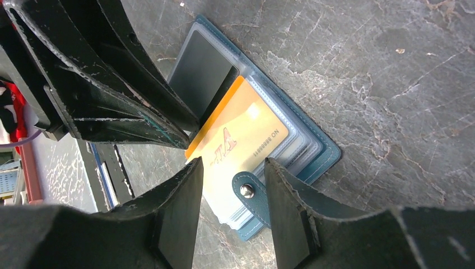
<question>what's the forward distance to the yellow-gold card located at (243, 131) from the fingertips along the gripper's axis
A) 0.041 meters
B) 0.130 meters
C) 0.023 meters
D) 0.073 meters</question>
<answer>C</answer>
